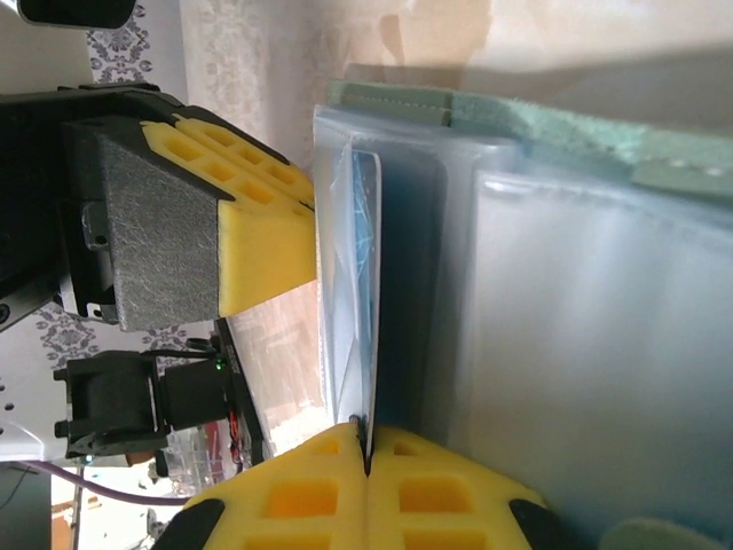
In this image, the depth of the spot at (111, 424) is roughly 14.5in.
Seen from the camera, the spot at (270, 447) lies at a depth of 13.2in.
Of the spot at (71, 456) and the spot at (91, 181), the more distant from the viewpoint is the spot at (71, 456).
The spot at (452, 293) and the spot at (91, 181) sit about 4.0in from each other.
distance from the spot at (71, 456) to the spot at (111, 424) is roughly 1.7in
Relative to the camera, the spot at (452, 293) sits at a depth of 3.1in.
